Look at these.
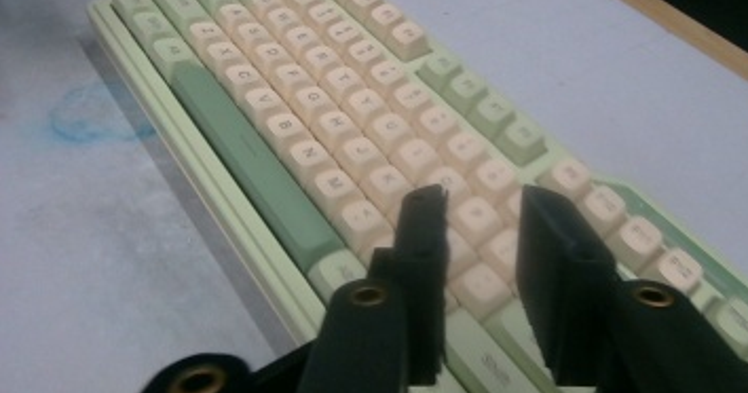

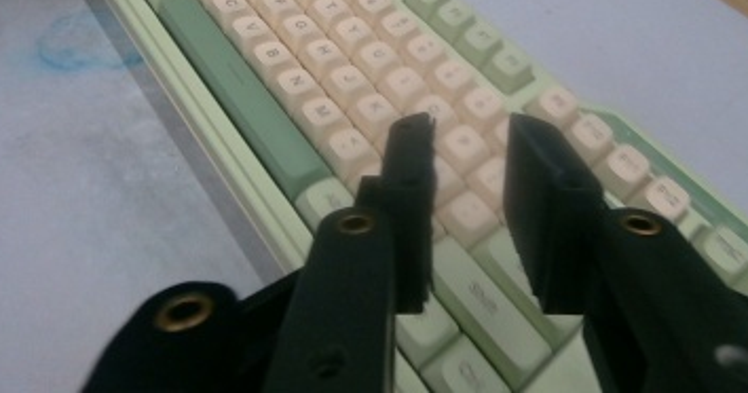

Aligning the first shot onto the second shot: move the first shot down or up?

up

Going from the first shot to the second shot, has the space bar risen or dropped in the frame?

risen

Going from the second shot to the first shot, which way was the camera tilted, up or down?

up

